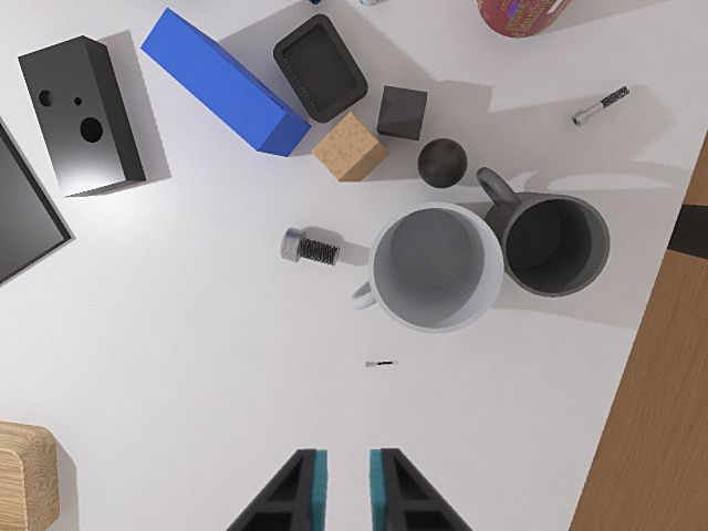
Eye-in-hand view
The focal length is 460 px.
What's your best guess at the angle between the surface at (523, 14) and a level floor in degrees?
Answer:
90
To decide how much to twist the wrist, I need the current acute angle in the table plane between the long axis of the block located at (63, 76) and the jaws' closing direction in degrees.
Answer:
77
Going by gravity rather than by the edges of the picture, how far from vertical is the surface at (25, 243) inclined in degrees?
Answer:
90
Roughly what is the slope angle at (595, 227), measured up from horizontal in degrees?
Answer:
90
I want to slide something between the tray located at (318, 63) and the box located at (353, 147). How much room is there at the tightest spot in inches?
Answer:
1.1
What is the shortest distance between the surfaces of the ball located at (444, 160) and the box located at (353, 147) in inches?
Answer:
1.0
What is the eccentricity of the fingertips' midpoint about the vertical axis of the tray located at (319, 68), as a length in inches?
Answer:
6.9
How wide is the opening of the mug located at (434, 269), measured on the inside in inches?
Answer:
3.4
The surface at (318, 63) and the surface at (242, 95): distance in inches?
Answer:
3.9
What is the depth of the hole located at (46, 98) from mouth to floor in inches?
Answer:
0.3
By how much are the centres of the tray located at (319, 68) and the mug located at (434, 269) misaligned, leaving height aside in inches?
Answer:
7.4
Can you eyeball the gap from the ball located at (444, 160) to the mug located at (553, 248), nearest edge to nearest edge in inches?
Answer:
0.5
